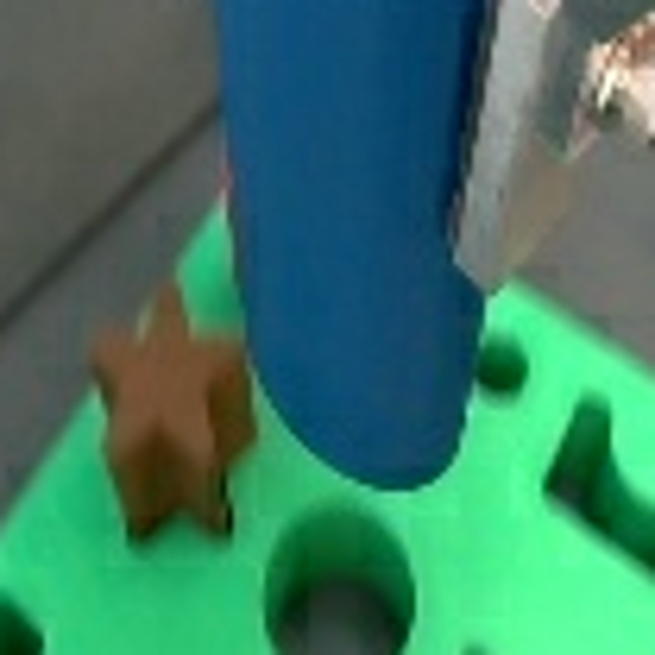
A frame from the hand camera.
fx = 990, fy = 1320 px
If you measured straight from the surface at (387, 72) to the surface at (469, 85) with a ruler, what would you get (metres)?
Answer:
0.012
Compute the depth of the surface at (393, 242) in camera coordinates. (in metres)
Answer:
0.150
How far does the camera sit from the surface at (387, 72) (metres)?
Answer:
0.126
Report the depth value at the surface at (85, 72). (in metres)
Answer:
0.456
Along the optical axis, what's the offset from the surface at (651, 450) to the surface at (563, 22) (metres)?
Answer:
-0.256
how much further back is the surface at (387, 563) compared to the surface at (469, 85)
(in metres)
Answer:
0.242
